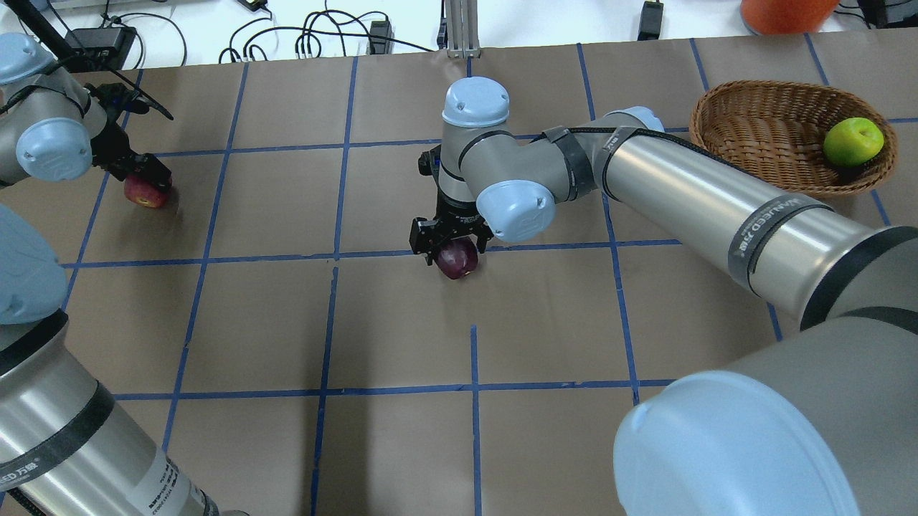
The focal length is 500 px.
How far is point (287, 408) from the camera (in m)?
0.791
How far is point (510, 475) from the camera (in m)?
0.728
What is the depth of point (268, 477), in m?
0.745
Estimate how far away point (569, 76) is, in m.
1.032
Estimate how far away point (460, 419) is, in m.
0.767
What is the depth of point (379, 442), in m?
0.759
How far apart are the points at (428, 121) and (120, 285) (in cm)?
64.2
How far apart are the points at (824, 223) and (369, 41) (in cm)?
107.9
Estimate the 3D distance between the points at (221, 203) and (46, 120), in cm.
34.5
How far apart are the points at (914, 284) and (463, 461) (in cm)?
60.8
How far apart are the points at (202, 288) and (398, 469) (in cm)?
46.6
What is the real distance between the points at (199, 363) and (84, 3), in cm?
111.2
